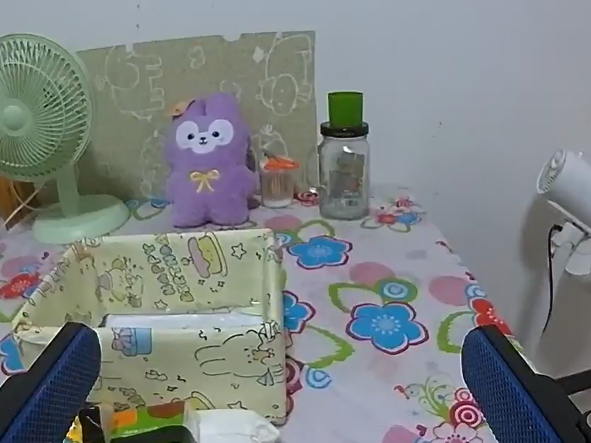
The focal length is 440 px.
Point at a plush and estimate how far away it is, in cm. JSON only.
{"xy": [210, 186], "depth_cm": 63.3}
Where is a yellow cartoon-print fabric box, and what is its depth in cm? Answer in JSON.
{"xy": [226, 272], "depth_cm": 40.5}
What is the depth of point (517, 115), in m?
0.74
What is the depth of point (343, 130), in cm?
60.7
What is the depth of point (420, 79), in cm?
71.6
